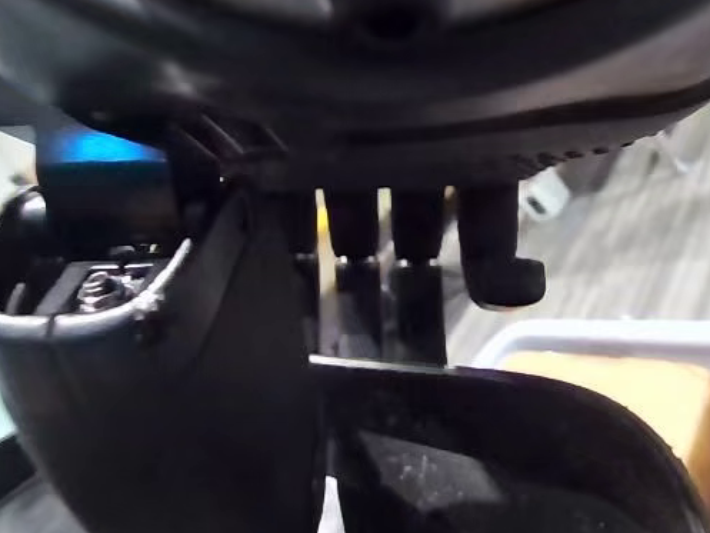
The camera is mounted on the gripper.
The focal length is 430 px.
Q1. Depth-wise, which is further back, pixel 266,262 or pixel 433,385? Reply in plain English.
A1. That's pixel 433,385.

Q2. Depth-wise, which is further back, pixel 636,447 or pixel 345,362? Reply in plain English.
A2. That's pixel 345,362.

Q3. Depth-wise, which is further back, pixel 570,389 or pixel 490,146? Reply in plain English.
A3. That's pixel 570,389.

